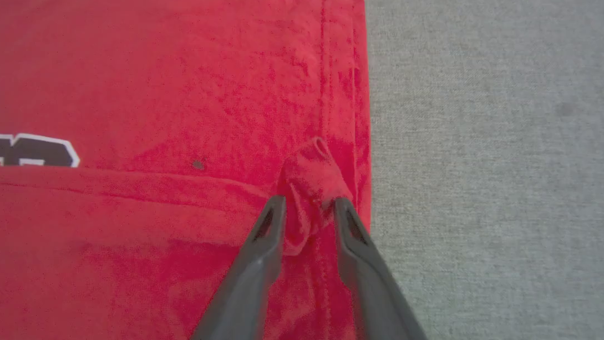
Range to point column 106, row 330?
10.9 centimetres

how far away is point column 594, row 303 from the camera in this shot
10.6 centimetres

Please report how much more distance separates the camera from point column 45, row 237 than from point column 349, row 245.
4.3 centimetres

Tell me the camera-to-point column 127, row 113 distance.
14.4 centimetres

